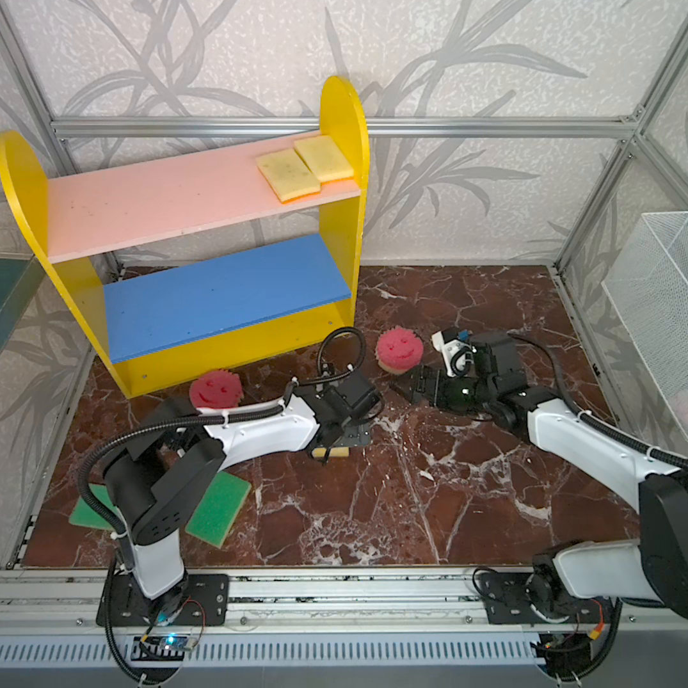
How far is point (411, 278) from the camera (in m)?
1.22
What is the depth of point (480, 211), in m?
1.17
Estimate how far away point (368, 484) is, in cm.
87.8
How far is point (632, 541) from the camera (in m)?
0.54
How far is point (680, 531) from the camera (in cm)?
43.0
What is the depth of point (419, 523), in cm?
83.2
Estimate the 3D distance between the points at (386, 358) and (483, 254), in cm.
47.0
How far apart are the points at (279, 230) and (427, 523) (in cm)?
74.6
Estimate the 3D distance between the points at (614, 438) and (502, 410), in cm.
15.0
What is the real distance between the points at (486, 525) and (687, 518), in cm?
44.6
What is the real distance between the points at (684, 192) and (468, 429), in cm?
58.0
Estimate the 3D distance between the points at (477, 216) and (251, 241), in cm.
57.8
